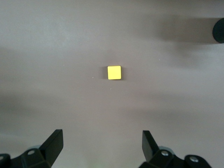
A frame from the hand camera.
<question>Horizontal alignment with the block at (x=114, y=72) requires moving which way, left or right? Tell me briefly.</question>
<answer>My answer: right.</answer>
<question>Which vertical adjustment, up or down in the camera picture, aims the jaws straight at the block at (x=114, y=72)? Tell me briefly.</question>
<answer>Go up to aim at the block at (x=114, y=72).</answer>
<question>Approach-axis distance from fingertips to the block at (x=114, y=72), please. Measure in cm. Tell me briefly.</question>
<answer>Close to 36 cm.</answer>
